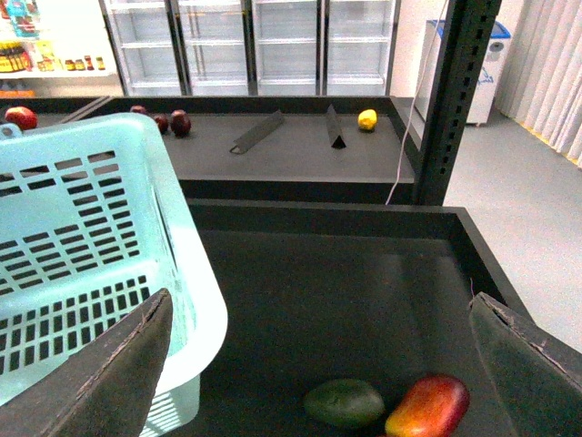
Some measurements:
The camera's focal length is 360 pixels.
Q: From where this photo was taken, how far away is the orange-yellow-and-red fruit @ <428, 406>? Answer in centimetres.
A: 43.0 cm
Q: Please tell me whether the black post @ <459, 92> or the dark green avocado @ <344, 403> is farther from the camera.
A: the black post
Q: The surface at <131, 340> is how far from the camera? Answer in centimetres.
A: 7.7 cm
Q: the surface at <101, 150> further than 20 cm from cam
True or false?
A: true
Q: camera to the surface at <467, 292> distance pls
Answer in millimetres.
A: 667 mm
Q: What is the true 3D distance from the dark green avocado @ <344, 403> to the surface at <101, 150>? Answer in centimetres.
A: 40.2 cm
